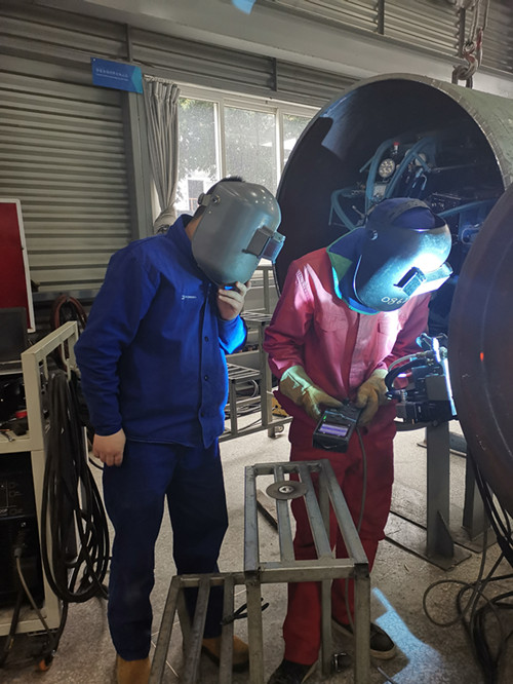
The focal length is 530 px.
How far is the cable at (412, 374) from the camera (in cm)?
152.0
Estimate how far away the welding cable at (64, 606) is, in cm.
182.0
